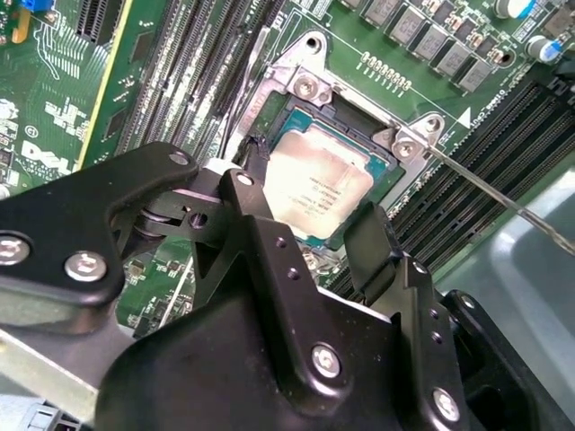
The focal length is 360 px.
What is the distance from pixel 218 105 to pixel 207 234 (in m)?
0.055

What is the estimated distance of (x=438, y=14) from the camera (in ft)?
0.390

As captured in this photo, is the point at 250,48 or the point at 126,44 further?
the point at 250,48

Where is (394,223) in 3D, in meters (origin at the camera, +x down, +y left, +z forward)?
(0.005, -0.051, 0.167)

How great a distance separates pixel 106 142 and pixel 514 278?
0.176m

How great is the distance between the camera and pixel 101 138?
4.82 inches

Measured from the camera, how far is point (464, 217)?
0.163m

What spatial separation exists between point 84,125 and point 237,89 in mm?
67

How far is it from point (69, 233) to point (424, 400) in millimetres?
76

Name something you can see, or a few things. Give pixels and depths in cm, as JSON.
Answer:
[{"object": "socket", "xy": [305, 84], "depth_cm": 13.0}]

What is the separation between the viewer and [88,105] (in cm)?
14.1

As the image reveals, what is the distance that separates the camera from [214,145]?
0.480 ft

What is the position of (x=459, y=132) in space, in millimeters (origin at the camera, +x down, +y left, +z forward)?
(-32, -70, 143)

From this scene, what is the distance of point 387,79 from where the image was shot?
132 millimetres

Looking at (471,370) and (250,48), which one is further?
(250,48)

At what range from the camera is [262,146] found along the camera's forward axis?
140 mm

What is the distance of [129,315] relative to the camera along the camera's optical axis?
0.211 meters

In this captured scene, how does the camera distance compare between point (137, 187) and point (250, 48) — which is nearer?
point (137, 187)
